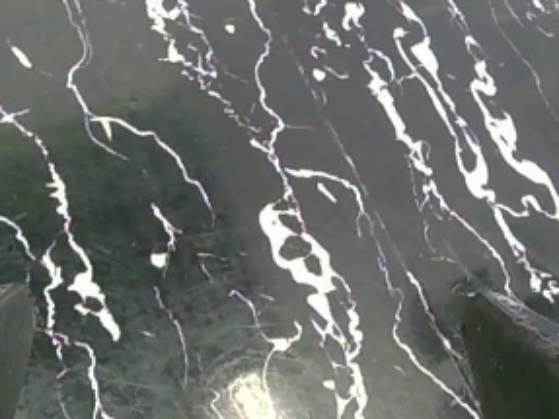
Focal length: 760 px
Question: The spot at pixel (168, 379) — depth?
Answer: 267 millimetres.

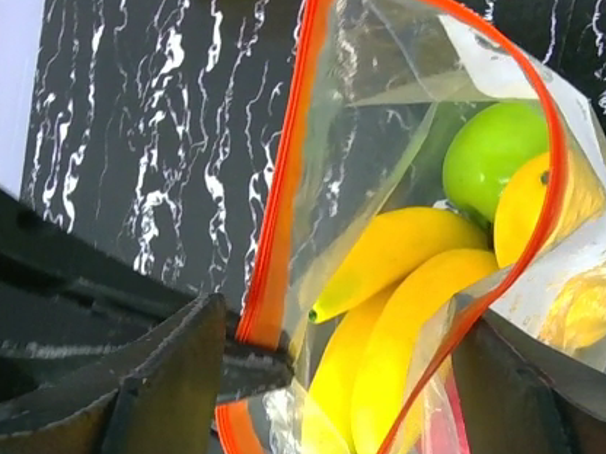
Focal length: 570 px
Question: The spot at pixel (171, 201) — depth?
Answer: 544 millimetres.

